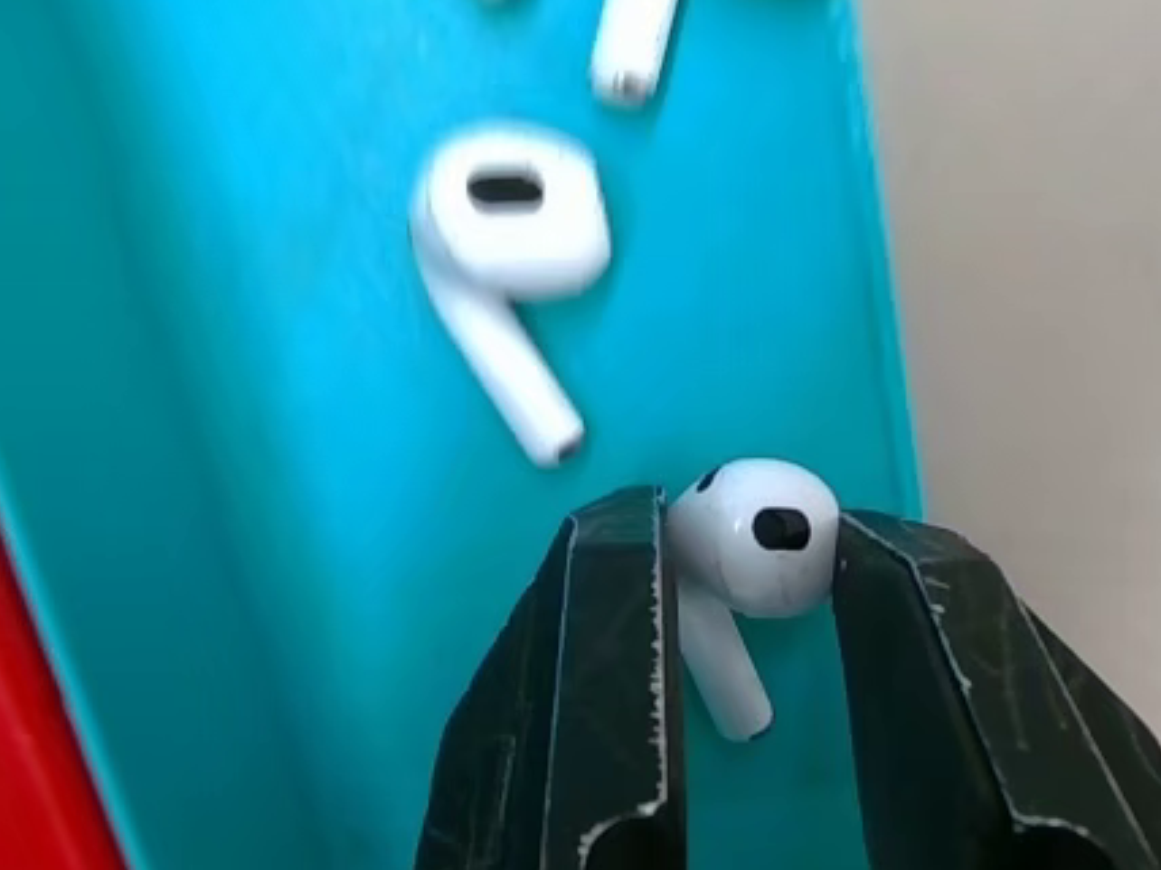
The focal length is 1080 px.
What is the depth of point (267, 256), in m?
0.11
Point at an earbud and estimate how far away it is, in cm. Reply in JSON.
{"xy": [511, 223], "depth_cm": 10.2}
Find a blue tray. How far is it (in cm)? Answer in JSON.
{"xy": [150, 66], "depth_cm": 10.4}
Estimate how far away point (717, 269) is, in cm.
11.0
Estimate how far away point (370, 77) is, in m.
0.11
